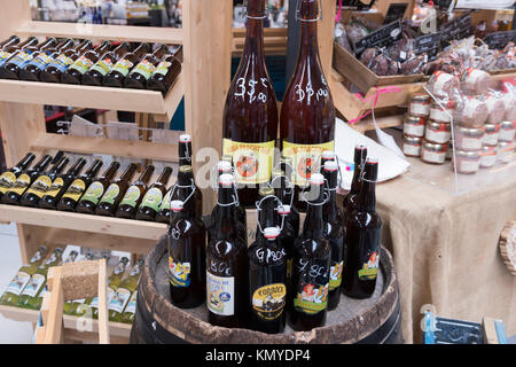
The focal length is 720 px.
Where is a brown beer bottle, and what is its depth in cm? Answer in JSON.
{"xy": [311, 264], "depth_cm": 151.5}
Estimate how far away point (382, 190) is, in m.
1.963
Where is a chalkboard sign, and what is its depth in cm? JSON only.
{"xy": [380, 37], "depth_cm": 224.9}
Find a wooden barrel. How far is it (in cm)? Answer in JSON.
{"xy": [200, 330], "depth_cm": 145.1}
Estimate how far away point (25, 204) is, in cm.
224.1
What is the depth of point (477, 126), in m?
2.102
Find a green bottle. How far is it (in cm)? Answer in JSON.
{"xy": [38, 281], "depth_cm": 245.3}
